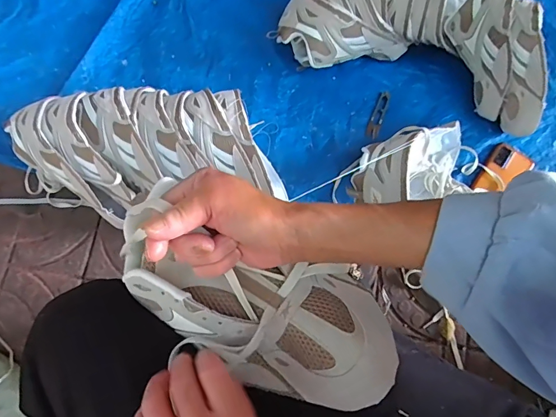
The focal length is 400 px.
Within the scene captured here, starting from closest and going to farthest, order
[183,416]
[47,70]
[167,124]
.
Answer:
[183,416] < [167,124] < [47,70]

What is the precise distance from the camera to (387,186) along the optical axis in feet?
2.034

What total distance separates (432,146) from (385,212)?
0.566 meters

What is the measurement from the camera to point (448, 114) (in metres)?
0.796

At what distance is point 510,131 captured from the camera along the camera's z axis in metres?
0.763

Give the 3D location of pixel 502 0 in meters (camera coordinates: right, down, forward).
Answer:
(0.346, -0.322, 0.637)

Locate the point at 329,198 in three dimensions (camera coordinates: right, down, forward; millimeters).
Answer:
(92, -19, 736)

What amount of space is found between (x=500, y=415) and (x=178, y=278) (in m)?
0.300

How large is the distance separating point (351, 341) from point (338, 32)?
1.848 feet

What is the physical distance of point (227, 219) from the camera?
25.7cm

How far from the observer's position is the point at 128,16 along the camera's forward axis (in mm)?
785

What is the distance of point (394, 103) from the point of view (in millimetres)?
795

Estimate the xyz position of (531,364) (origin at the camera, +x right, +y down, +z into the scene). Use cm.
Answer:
(17.2, 10.6, 28.2)

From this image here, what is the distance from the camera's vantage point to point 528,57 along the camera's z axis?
66.3 centimetres

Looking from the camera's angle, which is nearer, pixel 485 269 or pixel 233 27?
pixel 485 269

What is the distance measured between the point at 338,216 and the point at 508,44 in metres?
0.584

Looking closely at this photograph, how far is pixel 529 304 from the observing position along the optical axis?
0.860 feet

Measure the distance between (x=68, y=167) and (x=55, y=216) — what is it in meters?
0.151

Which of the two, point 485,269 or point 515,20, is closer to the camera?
point 485,269

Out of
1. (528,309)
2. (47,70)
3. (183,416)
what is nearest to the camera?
(183,416)

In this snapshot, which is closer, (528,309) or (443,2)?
(528,309)

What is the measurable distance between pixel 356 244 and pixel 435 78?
64.8 centimetres

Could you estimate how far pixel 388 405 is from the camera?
1.048 feet
